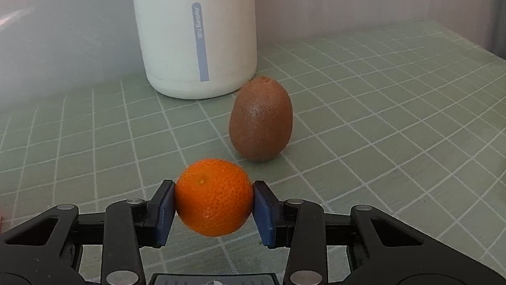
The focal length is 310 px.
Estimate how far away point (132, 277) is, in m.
0.061
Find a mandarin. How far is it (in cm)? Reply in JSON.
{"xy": [213, 190], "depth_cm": 12.8}
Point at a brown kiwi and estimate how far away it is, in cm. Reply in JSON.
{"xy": [262, 115], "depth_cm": 20.8}
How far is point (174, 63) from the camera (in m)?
0.301
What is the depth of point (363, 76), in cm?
33.6
